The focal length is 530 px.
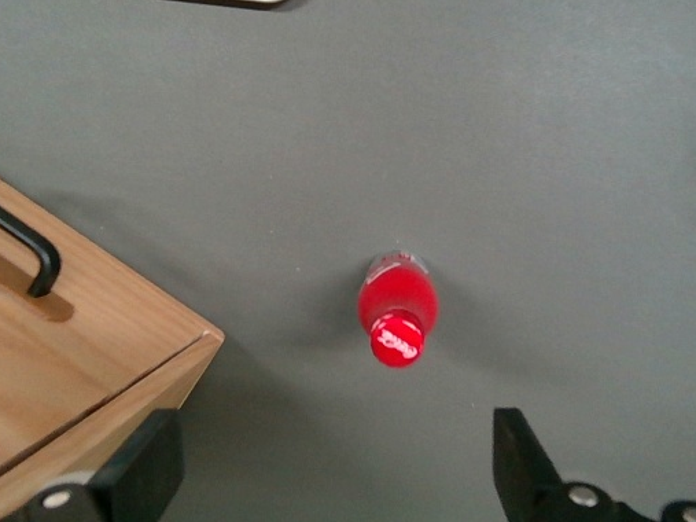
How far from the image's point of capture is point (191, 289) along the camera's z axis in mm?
461

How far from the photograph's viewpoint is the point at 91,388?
293 mm

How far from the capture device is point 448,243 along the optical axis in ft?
1.44

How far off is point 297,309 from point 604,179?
0.911ft

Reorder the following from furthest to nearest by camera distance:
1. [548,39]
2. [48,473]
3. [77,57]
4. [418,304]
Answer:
[77,57] → [548,39] → [418,304] → [48,473]

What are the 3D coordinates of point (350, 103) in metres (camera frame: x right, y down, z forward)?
(0.002, -0.129, 0.429)

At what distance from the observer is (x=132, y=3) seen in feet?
1.41

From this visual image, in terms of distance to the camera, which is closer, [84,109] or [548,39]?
[548,39]

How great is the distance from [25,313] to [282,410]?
0.746 ft

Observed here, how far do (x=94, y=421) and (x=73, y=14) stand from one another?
0.34m

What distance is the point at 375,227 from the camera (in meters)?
0.44

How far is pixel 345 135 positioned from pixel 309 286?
13.0 centimetres

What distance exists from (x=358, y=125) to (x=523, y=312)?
0.683 ft

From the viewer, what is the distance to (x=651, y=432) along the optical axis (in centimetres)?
44.9

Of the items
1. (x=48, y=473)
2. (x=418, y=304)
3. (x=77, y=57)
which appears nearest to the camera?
(x=48, y=473)

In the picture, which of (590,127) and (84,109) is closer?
(590,127)

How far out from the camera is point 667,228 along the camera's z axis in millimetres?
424

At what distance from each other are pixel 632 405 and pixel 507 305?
0.14m

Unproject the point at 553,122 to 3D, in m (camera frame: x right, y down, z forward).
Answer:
(0.167, -0.112, 0.419)

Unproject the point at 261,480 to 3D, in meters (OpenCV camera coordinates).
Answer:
(-0.077, 0.195, 0.481)

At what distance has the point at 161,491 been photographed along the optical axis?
132 mm

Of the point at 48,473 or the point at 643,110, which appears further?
the point at 643,110

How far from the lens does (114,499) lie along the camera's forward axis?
110mm
